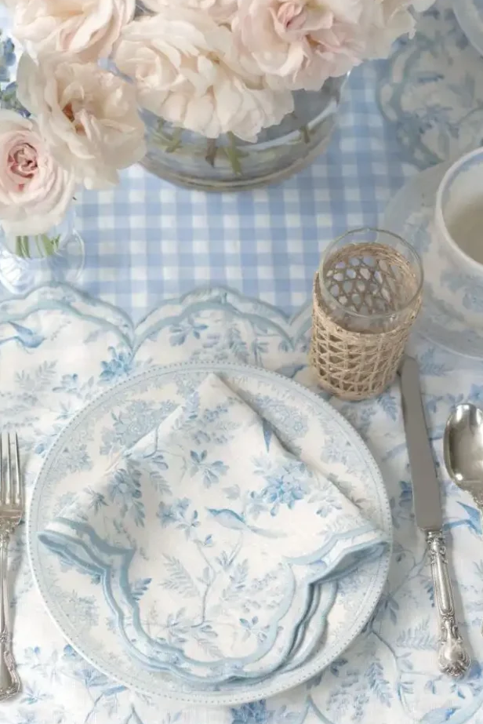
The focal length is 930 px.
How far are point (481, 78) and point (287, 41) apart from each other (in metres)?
0.46

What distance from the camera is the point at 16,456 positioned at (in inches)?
30.7

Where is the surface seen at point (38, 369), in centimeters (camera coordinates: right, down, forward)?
(-18, 1, 83)

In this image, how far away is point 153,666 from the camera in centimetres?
69

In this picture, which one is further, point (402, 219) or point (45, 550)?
point (402, 219)

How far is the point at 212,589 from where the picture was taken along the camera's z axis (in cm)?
72

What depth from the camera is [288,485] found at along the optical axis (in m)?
0.74

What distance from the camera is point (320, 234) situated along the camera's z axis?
89 centimetres

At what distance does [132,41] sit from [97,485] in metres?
0.33

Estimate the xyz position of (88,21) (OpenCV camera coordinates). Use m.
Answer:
(-0.09, -0.21, 0.57)

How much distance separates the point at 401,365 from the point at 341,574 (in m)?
0.21

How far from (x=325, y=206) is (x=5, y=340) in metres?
0.33

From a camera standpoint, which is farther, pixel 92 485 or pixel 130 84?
pixel 92 485

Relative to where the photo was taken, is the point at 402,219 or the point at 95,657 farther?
the point at 402,219

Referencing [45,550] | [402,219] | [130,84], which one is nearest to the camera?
[130,84]

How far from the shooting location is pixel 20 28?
1.90ft

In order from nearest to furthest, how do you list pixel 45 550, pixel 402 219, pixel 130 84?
pixel 130 84, pixel 45 550, pixel 402 219

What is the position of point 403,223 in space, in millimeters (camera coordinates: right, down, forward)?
(152, -129, 875)

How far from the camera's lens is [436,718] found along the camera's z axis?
2.35 ft

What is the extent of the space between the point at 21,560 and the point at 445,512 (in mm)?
355

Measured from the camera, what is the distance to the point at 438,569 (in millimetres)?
750

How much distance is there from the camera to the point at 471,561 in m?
0.77

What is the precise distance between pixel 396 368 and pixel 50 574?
34 centimetres
